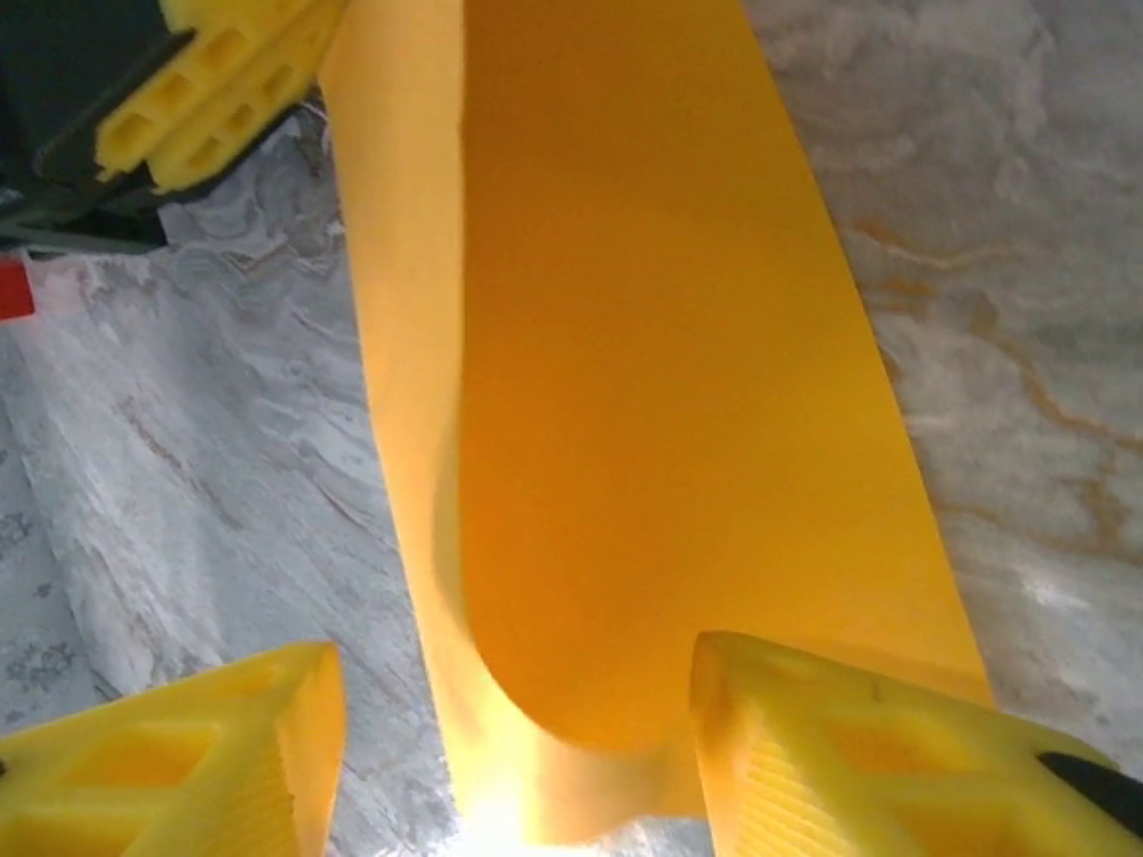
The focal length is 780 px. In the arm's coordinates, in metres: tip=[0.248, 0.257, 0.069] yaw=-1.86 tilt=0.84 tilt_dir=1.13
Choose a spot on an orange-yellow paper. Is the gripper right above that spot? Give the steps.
Orange-yellow paper: pixel (641, 434)
Where the gripper would land: (739, 533)
Offset right in the picture ~ -0.018 m
Offset up in the picture ~ 0.012 m
Picture right, in the arm's axes = (cos(yaw), sin(yaw)) = (cos(-1.86), sin(-1.86)) = (-0.285, -0.958)
Picture up, in the arm's axes = (-sin(yaw), cos(yaw)) = (0.958, -0.285)
Move = offset right * picture right + offset up * picture up = -0.018 * (-0.285, -0.958) + 0.012 * (0.958, -0.285) = (0.017, 0.014) m
New position = tip + move = (0.248, 0.257) + (0.017, 0.014) = (0.265, 0.271) m
Length of the move = sqrt(0.017**2 + 0.014**2) = 0.022 m
Lined up (within 0.02 m)? 0.022 >= 0.02, so no
